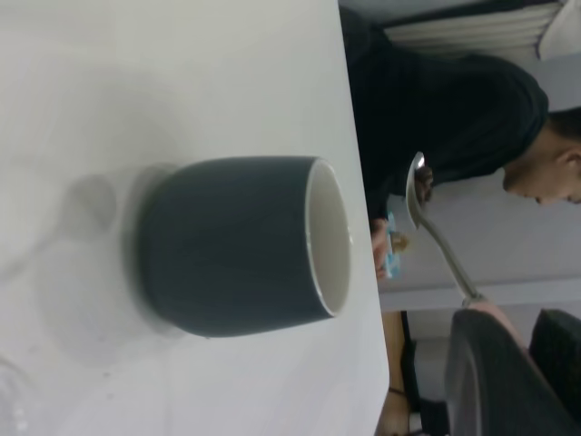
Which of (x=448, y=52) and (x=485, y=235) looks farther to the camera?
(x=485, y=235)

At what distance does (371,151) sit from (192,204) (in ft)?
2.96

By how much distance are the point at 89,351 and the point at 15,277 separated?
49 millimetres

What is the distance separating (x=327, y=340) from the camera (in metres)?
0.56

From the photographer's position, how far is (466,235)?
1461mm

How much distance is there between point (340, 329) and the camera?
2.021 ft

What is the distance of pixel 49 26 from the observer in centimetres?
23.2

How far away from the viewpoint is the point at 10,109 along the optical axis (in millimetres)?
209

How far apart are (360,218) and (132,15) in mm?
515

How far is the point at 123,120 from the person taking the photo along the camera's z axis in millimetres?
274

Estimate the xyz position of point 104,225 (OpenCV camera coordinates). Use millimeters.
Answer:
(-86, 1, 252)

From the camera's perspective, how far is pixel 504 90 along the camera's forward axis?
3.377ft

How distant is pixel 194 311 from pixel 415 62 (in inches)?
37.99

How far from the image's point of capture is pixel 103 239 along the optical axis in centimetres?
25.0

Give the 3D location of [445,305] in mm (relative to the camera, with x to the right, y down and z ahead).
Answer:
(419, 229, 1575)

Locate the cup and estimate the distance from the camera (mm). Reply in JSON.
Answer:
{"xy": [236, 244], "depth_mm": 241}

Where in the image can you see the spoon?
(434, 231)

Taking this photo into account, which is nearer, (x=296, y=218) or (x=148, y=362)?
(x=296, y=218)
